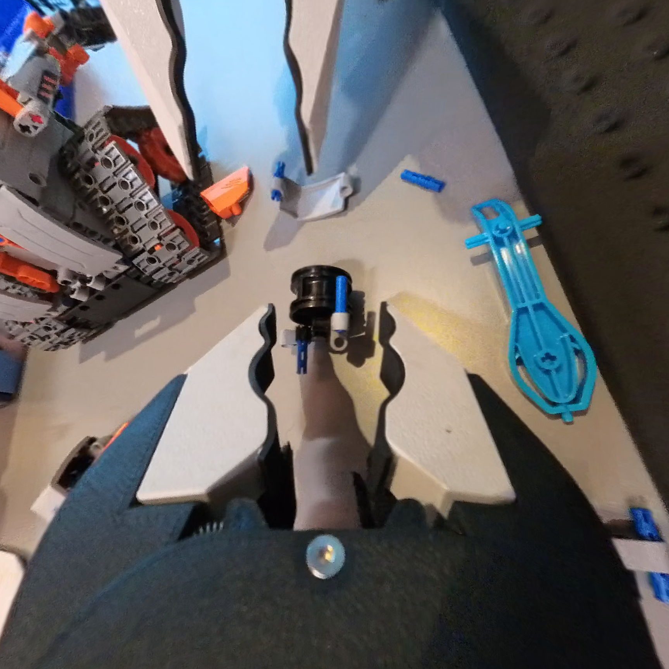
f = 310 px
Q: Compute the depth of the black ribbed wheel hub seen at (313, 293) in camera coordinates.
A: 139 millimetres
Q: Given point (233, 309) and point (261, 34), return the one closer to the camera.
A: Point (233, 309)
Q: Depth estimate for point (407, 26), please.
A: 200 millimetres
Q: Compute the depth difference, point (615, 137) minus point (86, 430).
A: -103 millimetres
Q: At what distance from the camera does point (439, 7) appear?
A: 189 millimetres
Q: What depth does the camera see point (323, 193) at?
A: 192 millimetres
